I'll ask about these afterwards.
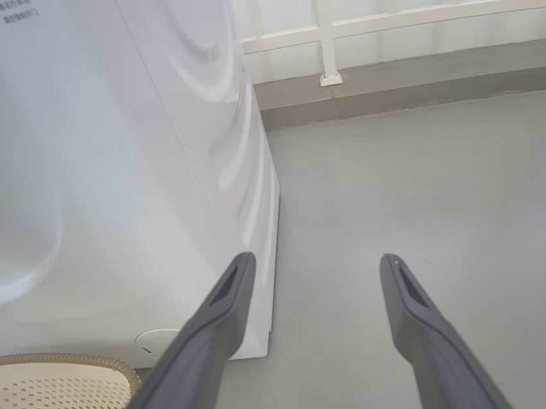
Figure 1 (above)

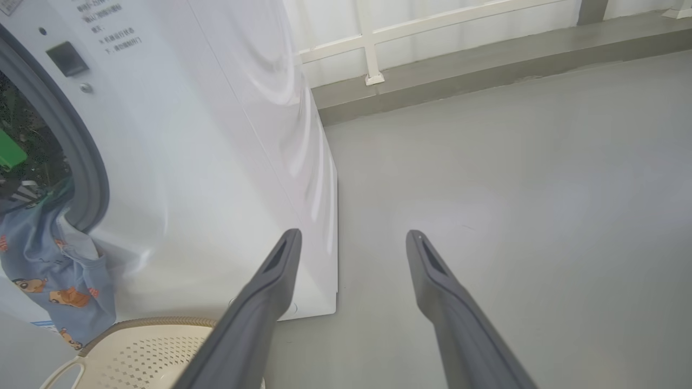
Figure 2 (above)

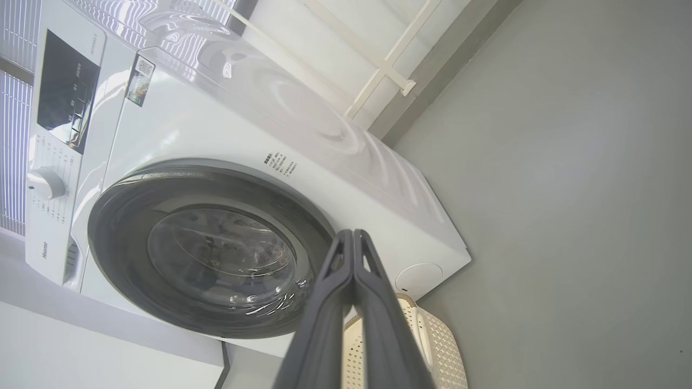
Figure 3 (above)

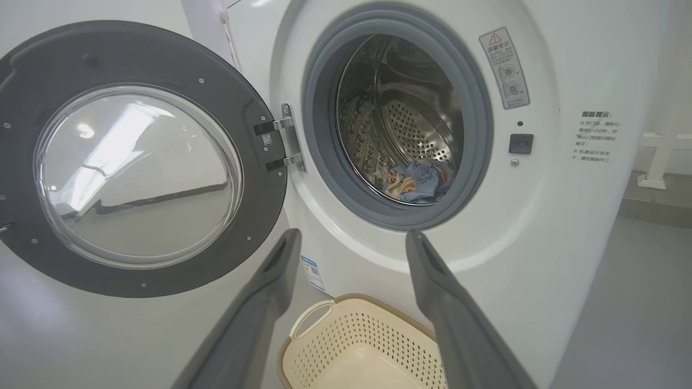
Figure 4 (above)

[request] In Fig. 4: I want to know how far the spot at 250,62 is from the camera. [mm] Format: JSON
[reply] {"answer_mm": 505}
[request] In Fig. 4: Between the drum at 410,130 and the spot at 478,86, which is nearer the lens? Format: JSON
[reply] {"answer": "spot at 478,86"}
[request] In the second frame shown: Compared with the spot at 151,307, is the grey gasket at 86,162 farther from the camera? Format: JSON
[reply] {"answer": false}
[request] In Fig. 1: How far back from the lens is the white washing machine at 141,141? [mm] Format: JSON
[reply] {"answer_mm": 242}
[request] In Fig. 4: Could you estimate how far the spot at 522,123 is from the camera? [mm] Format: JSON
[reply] {"answer_mm": 283}
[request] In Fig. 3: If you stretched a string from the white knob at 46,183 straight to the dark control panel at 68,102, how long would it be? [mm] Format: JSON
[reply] {"answer_mm": 160}
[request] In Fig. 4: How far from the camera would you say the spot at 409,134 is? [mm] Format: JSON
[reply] {"answer_mm": 777}
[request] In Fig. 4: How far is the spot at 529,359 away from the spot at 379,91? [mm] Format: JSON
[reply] {"answer_mm": 721}
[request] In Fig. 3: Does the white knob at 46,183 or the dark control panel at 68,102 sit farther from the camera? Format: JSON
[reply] {"answer": "white knob"}
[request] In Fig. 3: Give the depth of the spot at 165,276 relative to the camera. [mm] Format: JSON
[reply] {"answer_mm": 583}
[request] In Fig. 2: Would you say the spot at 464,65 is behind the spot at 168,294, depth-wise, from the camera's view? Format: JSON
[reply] {"answer": true}
